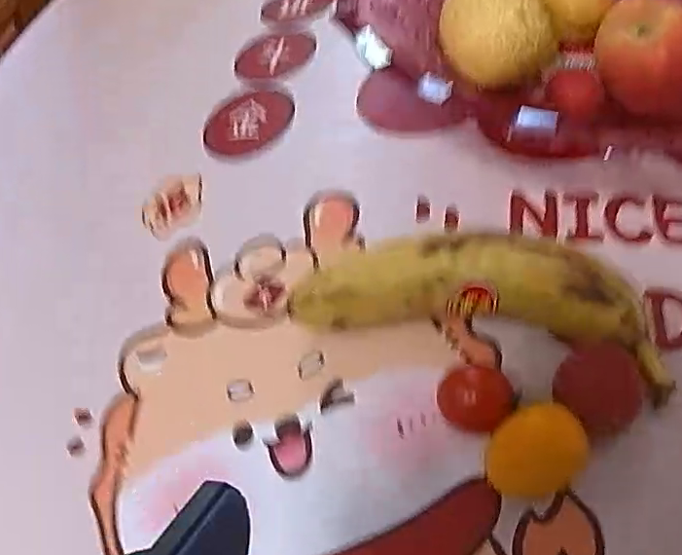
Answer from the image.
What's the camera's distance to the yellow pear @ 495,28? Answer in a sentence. From the lens, the yellow pear @ 495,28 is about 26.8 centimetres away.
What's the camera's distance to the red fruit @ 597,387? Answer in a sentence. From the lens, the red fruit @ 597,387 is about 18.7 centimetres away.
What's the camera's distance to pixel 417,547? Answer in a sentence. From the lens, pixel 417,547 is about 19.2 centimetres away.
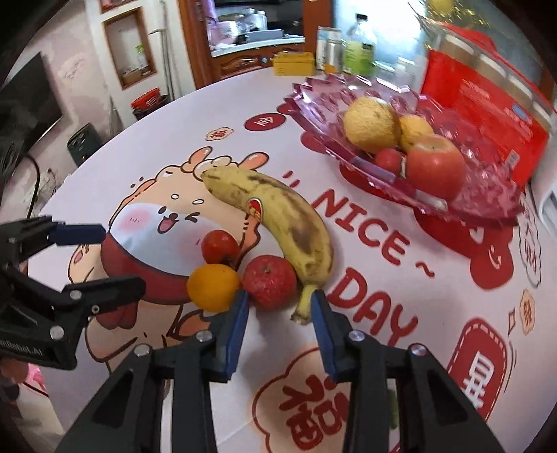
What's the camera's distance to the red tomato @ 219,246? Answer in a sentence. From the lens, the red tomato @ 219,246 is about 13.6 centimetres away.
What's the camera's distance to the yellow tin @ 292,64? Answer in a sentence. From the lens, the yellow tin @ 292,64 is about 38.6 centimetres away.
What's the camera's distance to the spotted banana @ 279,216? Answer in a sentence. From the lens, the spotted banana @ 279,216 is about 13.7 centimetres away.
